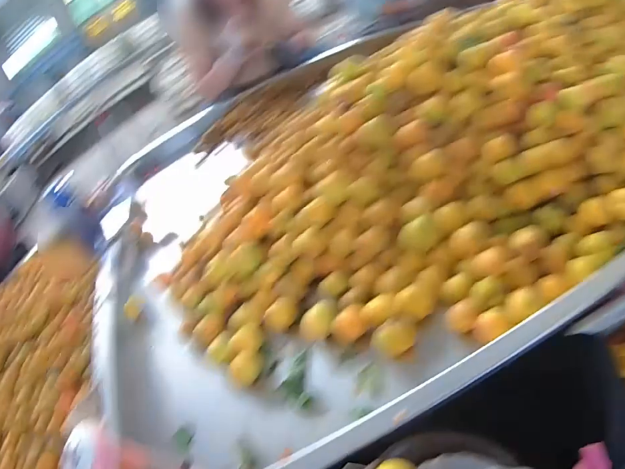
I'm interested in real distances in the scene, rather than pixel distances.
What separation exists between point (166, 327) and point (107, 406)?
6.48 inches

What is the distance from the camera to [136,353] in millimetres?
655

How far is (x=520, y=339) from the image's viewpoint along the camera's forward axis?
38.0cm

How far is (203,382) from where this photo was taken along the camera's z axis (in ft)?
1.815

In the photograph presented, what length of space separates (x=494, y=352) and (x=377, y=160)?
33.5cm

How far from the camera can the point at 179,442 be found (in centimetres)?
50.3

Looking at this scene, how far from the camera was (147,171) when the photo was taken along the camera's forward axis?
1143 mm

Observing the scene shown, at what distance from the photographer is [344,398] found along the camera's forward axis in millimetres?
468

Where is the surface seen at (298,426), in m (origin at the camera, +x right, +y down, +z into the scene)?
(-0.026, 0.232, 0.467)

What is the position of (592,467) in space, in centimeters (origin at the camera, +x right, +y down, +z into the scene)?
(23.3, 20.2, 25.0)

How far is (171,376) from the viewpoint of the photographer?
58.6 cm

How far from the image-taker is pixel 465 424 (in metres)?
0.644

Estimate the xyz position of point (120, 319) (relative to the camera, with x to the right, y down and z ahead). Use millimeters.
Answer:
(-353, 134, 666)

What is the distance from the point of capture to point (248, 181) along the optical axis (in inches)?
28.56

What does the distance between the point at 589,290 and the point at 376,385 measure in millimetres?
276
